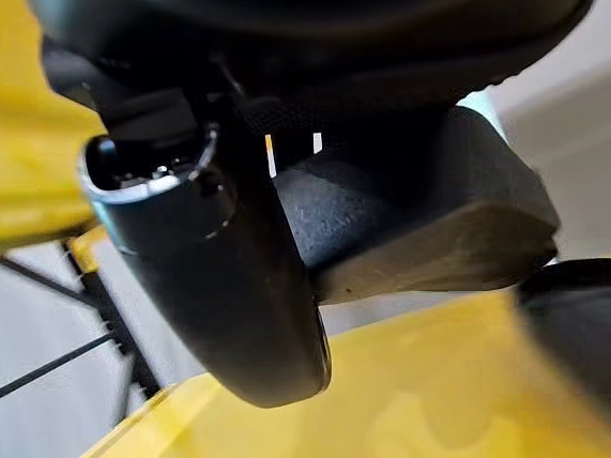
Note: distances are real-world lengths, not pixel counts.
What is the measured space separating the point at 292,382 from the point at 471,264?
0.181 feet

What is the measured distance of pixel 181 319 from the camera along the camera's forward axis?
0.062 m

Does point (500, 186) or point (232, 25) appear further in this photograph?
point (500, 186)

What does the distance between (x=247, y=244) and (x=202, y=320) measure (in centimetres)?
1.9

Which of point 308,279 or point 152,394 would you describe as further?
point 152,394

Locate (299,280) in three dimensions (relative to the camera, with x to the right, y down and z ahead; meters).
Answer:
(-0.001, 0.011, 0.066)

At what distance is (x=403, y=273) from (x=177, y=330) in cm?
5.1

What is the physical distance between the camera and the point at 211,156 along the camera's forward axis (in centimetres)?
4.9

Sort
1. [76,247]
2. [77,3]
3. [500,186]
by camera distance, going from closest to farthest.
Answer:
[77,3] → [500,186] → [76,247]

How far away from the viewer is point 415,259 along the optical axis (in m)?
0.073

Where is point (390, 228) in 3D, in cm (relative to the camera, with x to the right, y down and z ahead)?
(1.8, 0.0, 6.8)

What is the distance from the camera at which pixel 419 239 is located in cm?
6.9

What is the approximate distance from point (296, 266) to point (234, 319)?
0.016 metres

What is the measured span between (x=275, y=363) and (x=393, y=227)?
4.0 centimetres

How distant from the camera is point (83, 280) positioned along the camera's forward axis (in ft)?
2.386

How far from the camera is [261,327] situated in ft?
0.215

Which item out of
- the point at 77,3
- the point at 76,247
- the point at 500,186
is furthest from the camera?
the point at 76,247

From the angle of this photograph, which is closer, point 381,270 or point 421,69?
point 421,69

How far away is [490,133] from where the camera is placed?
0.076 m

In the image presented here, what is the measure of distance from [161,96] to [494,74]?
53 millimetres

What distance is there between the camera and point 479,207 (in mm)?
66

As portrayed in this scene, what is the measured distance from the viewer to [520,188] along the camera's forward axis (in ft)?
0.244

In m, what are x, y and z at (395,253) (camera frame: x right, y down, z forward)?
(0.020, 0.005, 0.070)
